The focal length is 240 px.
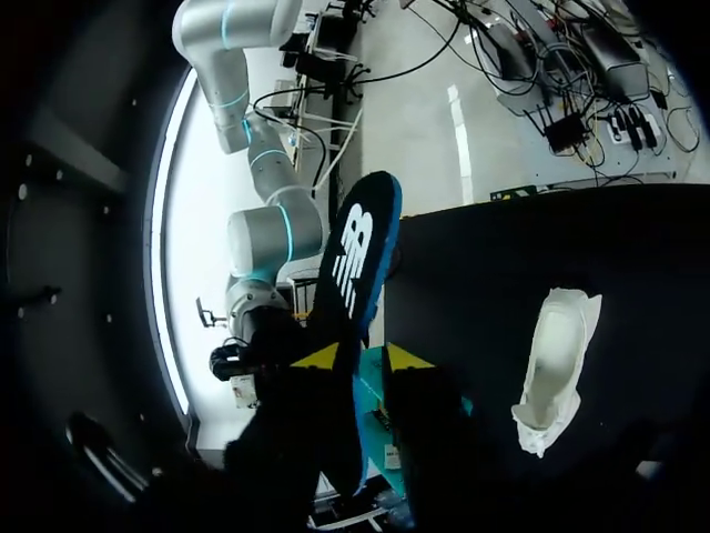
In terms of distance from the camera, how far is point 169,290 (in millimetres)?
2260

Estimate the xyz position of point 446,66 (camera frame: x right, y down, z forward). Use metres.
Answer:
(0.630, -1.458, 1.232)

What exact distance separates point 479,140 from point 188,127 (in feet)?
11.476

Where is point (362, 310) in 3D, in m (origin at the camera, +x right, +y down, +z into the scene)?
(0.000, 0.025, 0.112)

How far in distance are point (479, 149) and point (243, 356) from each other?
1.452 m

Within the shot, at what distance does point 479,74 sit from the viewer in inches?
39.38

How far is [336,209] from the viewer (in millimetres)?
3327

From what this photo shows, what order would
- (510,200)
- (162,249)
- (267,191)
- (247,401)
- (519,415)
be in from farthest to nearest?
(247,401), (162,249), (267,191), (510,200), (519,415)

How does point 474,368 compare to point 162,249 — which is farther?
point 162,249

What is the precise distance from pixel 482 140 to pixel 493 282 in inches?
44.91

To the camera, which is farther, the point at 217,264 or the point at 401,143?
the point at 217,264

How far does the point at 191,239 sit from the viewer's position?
2383 mm

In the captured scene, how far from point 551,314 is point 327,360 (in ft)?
0.920

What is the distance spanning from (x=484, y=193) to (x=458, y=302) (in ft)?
3.178

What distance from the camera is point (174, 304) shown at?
229.6cm

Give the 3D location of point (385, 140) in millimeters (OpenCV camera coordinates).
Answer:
(221, -1171, 2099)

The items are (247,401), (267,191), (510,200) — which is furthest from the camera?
(247,401)

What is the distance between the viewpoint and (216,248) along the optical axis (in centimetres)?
254.4

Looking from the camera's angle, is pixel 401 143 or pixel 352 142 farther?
pixel 352 142

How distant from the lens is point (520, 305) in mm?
327

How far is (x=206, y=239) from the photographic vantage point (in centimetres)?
247.8

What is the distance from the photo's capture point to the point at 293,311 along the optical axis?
8.300ft

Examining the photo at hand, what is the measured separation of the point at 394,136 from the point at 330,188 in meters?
1.549
